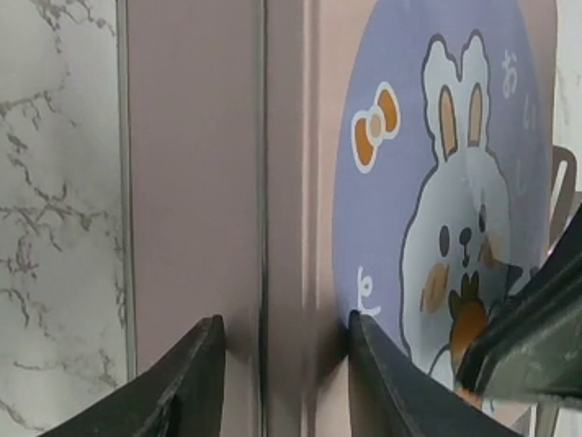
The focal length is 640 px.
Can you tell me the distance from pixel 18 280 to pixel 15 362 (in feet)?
0.063

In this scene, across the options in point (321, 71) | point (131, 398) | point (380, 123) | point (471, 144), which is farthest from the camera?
point (471, 144)

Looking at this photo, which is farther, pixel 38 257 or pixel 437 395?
pixel 38 257

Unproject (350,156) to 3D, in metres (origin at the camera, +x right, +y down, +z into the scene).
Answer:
(0.014, -0.014, 0.148)

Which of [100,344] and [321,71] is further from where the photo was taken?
[100,344]

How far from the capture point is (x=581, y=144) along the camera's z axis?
552 mm

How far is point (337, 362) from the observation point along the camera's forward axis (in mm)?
148

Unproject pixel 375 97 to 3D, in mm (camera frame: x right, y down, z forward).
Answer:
(20, -29, 154)

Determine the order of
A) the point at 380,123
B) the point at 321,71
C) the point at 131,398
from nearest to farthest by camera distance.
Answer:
the point at 131,398, the point at 321,71, the point at 380,123

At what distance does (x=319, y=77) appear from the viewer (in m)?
0.136

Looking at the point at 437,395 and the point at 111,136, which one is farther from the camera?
the point at 111,136

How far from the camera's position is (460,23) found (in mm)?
191

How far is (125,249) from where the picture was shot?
172 millimetres

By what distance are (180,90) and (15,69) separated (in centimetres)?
3.7

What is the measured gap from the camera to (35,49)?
0.489 ft

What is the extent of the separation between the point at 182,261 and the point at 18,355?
0.144ft

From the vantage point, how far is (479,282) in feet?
0.713

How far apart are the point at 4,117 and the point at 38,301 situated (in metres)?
0.043

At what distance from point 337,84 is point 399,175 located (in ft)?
0.119

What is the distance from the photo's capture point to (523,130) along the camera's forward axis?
24.4 centimetres

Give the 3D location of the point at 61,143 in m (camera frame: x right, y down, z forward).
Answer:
(-0.055, -0.018, 0.155)

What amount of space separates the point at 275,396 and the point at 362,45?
82 millimetres

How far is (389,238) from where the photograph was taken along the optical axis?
165 millimetres
